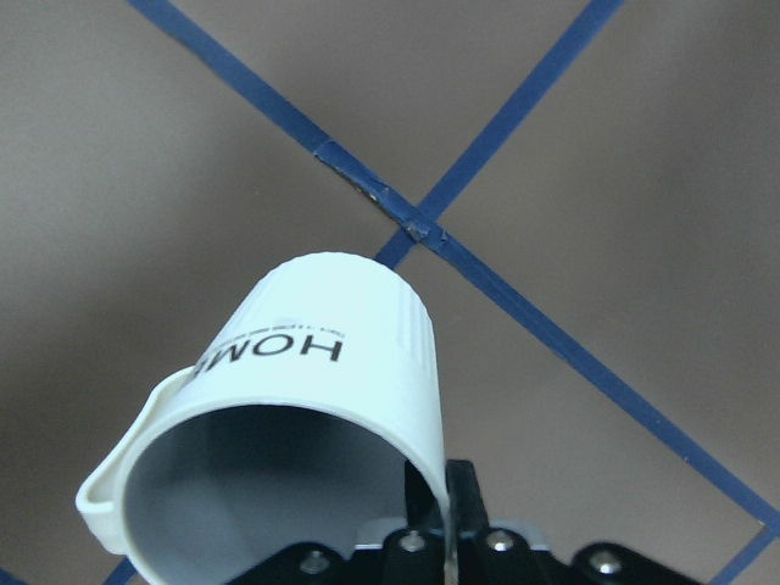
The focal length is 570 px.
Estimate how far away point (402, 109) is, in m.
0.22
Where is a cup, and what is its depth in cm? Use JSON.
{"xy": [277, 444], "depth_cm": 20.0}
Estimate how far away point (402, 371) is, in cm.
14.7
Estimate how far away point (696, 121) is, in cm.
23.6
